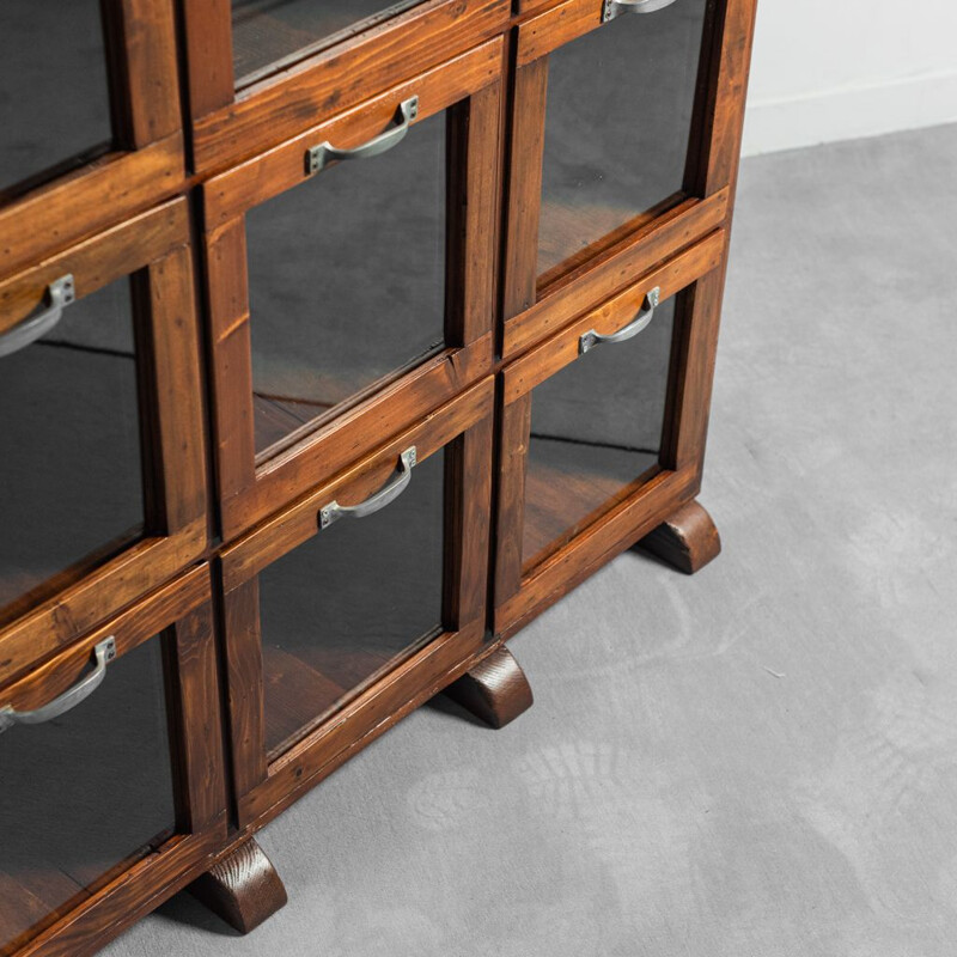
Q: Can you tell whether the wooden frame at (462,309) is broader than 0.57 metres? Format: JSON
A: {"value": false}
Q: Looking at this picture, how long is the drawer at (351,281) (m)? Format: JSON
A: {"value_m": 0.45}
